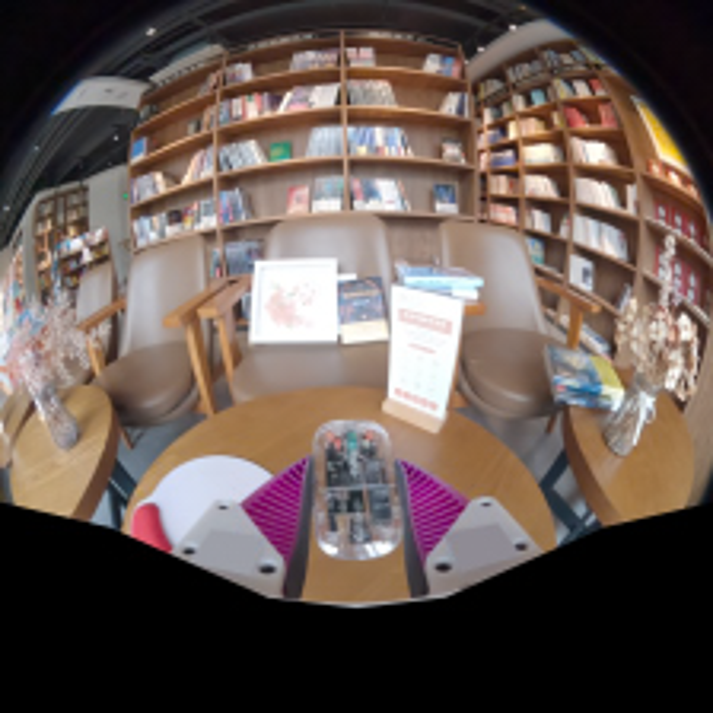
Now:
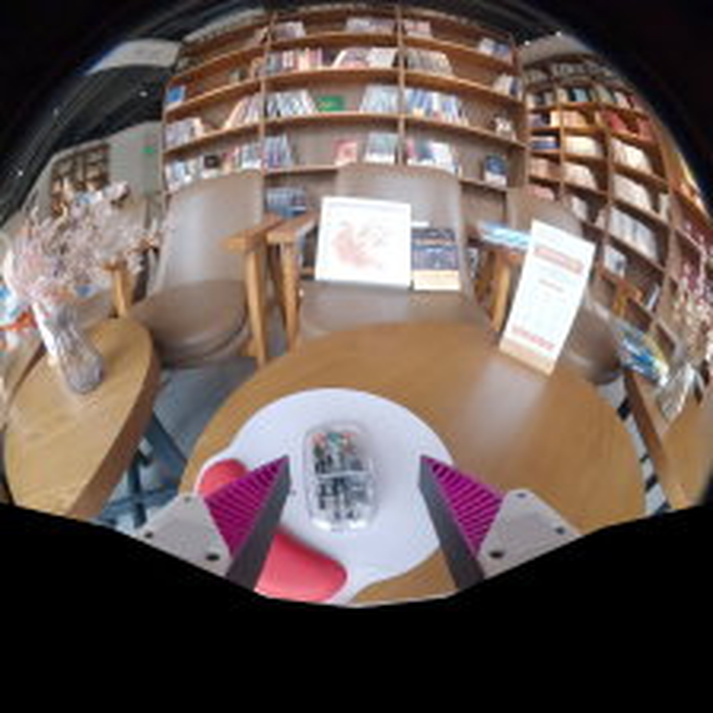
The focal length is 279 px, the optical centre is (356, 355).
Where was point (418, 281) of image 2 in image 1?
[346, 335]
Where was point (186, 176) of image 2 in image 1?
[151, 232]
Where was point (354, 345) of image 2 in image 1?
[249, 417]
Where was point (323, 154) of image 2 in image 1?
[276, 203]
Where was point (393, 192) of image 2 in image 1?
[321, 248]
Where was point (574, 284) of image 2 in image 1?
[445, 344]
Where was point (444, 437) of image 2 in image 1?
hidden
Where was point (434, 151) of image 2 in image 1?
[380, 189]
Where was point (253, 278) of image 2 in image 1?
[193, 347]
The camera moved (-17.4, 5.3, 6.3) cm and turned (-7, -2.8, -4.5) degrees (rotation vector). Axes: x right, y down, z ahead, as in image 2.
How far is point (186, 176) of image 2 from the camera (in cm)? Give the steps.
Match in image 1: (151, 232)
Lens distortion: too large to triangulate
Depth: about 139.6 cm
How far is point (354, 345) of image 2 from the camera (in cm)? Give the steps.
Match in image 1: (249, 417)
Lens distortion: too large to triangulate
Depth: about 42.5 cm
